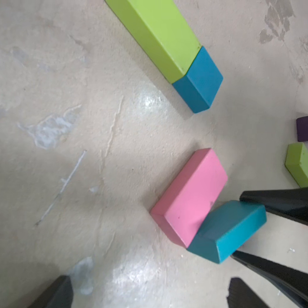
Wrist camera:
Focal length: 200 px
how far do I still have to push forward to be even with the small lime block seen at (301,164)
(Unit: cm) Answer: 14.3 cm
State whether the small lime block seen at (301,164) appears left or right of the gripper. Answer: right
